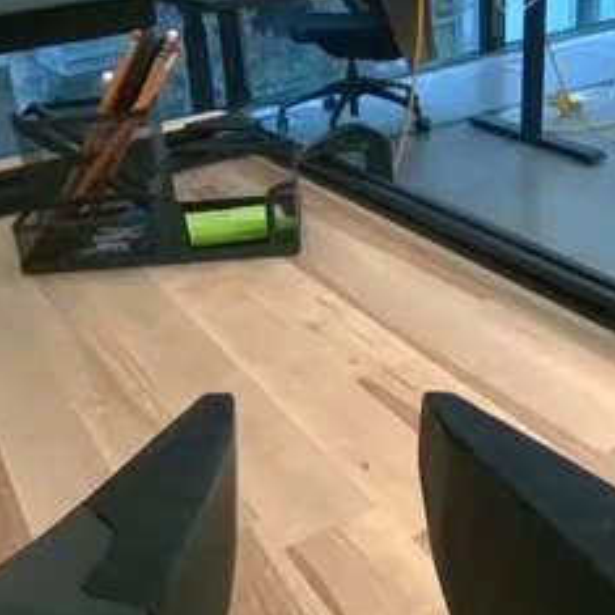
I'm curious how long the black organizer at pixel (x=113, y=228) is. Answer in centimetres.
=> 22.7 cm
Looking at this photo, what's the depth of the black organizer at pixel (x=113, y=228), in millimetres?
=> 615 mm
